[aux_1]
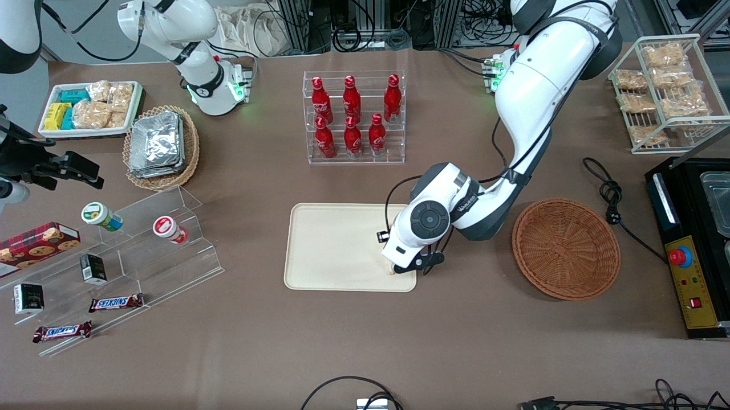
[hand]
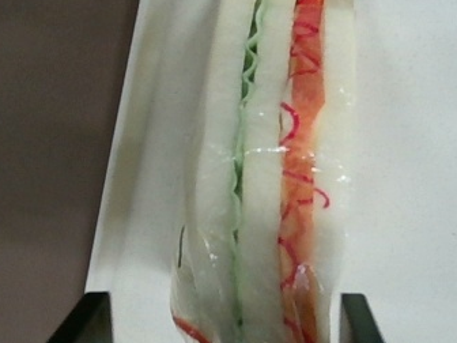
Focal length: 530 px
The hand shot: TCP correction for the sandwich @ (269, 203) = Right by 1.3 centimeters, up by 3.6 centimeters.
